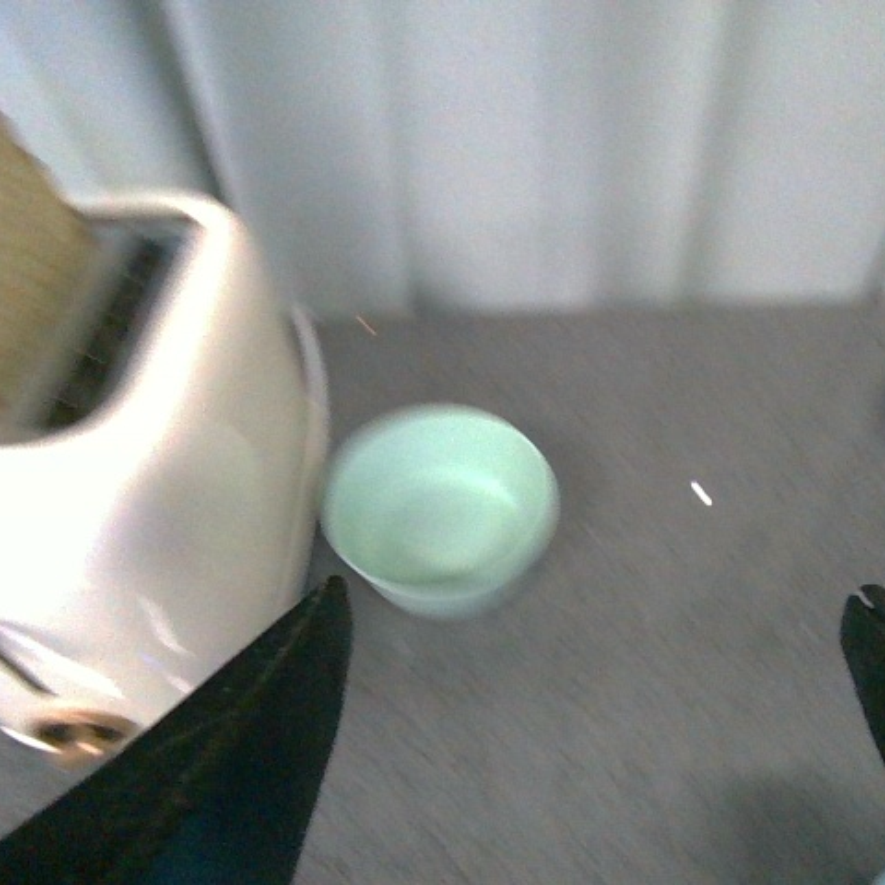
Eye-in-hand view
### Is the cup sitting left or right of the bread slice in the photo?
right

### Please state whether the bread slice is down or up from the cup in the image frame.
up

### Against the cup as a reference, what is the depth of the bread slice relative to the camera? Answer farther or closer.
closer

